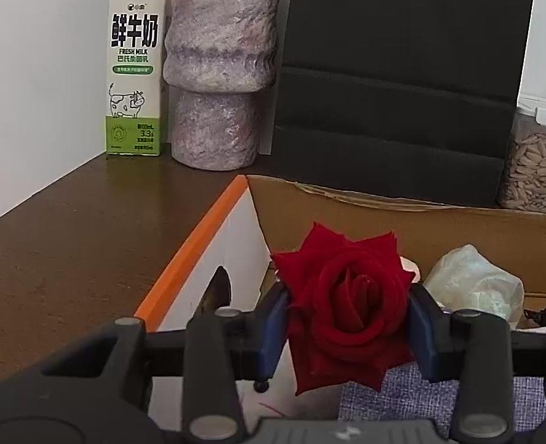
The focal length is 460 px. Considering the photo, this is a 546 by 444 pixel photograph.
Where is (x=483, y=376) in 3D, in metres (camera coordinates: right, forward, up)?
(0.036, 0.072, -0.028)

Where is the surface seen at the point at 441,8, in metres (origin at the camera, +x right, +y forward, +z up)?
(0.167, 0.408, 0.218)

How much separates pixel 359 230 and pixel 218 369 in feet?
0.829

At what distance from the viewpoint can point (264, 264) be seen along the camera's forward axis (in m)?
0.334

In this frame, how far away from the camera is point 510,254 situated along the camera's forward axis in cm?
30.8

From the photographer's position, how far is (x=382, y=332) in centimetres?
12.8

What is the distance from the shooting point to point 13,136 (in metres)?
0.722

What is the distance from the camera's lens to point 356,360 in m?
0.132

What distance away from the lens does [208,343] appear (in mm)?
91

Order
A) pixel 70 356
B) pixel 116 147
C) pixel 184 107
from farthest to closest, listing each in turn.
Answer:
pixel 116 147, pixel 184 107, pixel 70 356

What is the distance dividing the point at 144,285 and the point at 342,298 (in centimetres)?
22.0

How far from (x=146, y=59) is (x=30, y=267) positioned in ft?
0.986

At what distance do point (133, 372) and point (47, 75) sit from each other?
0.719 metres

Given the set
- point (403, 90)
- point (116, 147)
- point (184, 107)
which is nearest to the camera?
point (403, 90)

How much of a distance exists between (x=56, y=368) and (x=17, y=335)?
8.48 inches

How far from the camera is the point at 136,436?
0.060 metres

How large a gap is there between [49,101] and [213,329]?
2.346 ft

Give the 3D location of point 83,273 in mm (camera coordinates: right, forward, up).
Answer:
(-144, 326, -41)

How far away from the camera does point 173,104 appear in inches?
22.22

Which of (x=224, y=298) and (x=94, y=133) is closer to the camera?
(x=224, y=298)

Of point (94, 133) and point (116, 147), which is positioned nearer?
point (116, 147)

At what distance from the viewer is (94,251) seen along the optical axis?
35.6 cm
